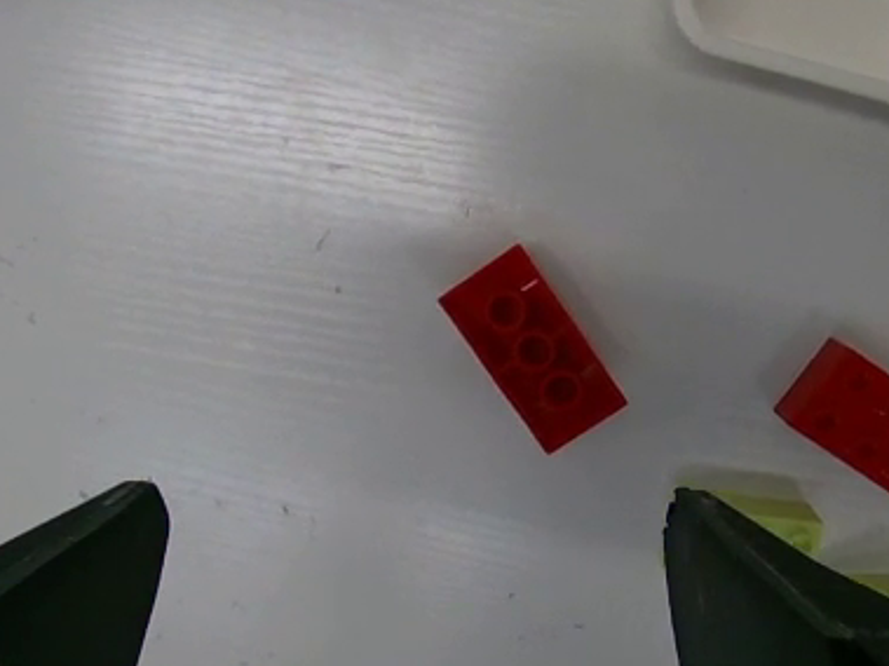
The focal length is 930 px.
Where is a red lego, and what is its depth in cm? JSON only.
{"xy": [507, 308], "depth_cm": 29.6}
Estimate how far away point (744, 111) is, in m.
0.29
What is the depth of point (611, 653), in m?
0.35
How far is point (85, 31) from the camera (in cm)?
30.1
